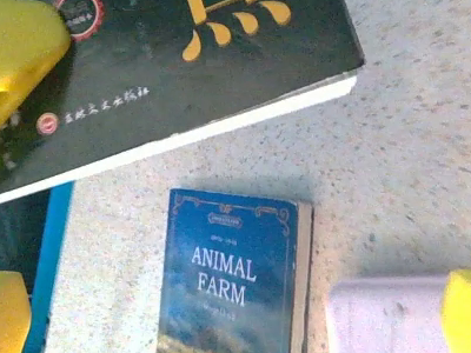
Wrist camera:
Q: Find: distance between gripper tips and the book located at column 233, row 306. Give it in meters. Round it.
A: 0.25 meters
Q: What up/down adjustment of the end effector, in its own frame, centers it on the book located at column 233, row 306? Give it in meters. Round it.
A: down: 0.19 meters
